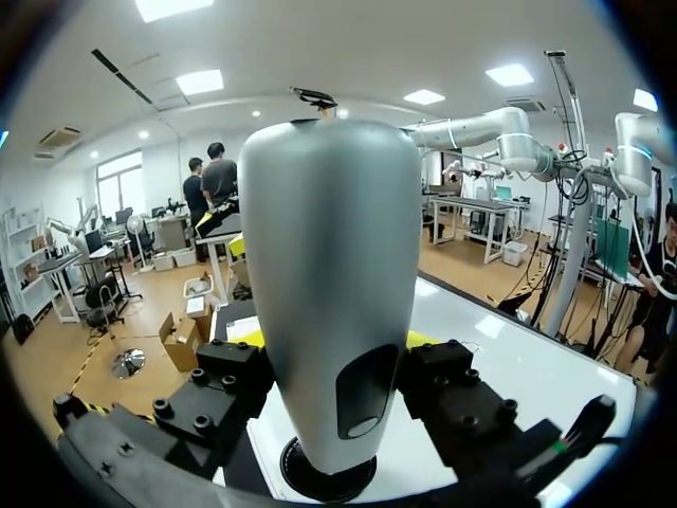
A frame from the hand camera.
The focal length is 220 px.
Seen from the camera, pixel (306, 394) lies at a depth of 74 millimetres.
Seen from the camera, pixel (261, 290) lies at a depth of 68 millimetres.
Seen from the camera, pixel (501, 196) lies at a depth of 3444 millimetres.
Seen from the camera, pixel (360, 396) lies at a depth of 73 millimetres.
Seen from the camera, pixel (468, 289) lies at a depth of 1978 millimetres.
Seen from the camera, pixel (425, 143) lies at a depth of 627 millimetres.
